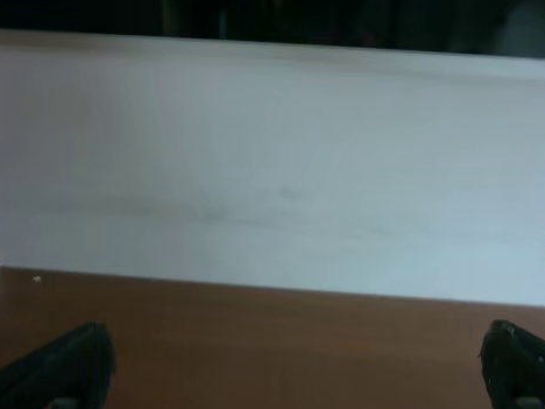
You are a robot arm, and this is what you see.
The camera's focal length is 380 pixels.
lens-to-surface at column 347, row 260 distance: 62.5 centimeters
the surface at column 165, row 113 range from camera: 57.3 centimeters
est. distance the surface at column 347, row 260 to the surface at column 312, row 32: 37.0 centimeters
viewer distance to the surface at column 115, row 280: 67.0 centimeters
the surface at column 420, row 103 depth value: 52.5 centimeters
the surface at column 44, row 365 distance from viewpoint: 7.4 centimeters
